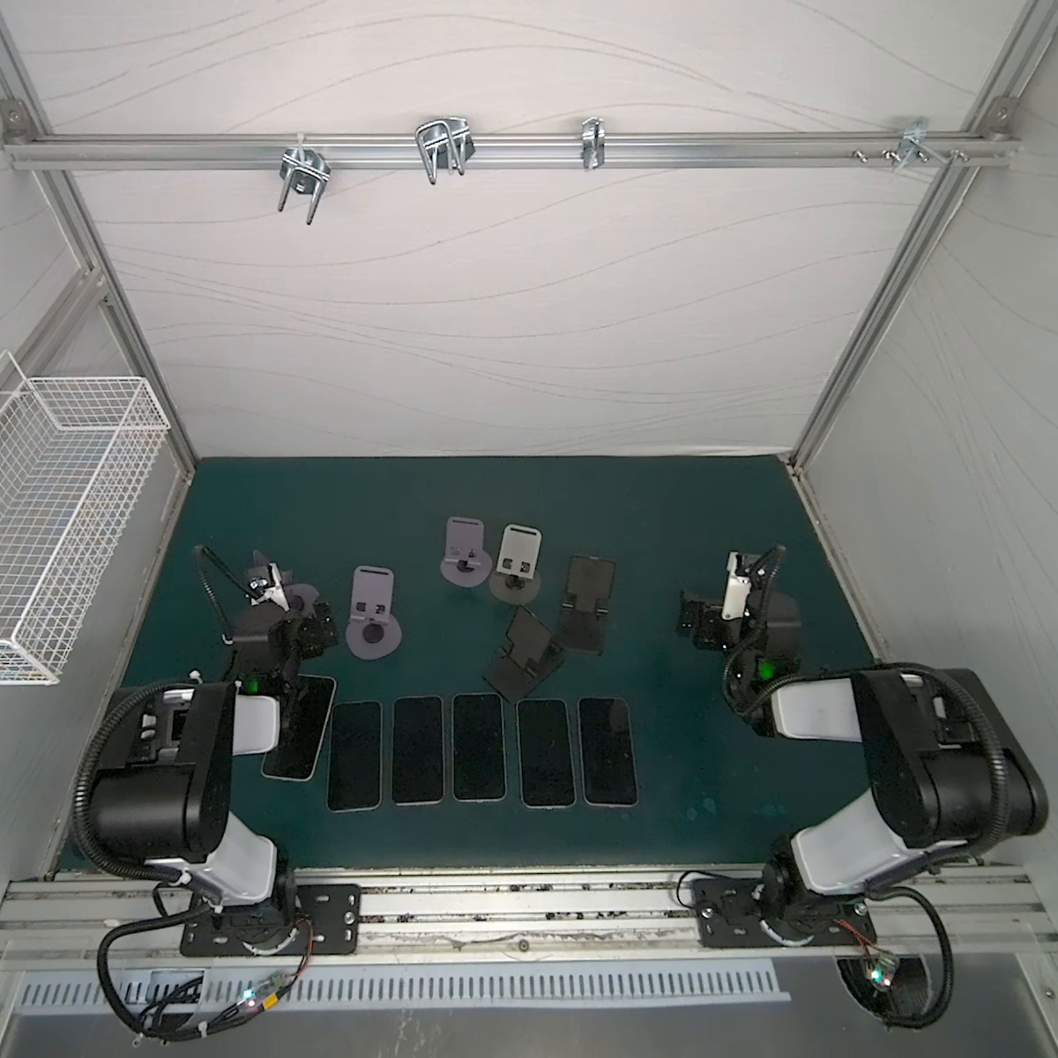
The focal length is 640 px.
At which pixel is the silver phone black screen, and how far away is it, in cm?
(354, 778), 84.9 cm
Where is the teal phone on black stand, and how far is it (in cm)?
(545, 786), 85.0 cm
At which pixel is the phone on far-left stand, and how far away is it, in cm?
(479, 725), 90.0 cm
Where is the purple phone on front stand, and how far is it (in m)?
(417, 747), 0.876 m
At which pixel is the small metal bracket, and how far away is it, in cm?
(592, 147), 80.2 cm
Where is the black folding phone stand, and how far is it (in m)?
(532, 653), 0.893 m
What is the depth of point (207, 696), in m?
0.507
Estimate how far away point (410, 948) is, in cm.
74.3
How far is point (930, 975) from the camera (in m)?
0.721
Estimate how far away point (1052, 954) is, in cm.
74.0
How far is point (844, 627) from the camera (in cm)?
102.7
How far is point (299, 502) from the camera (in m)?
1.217
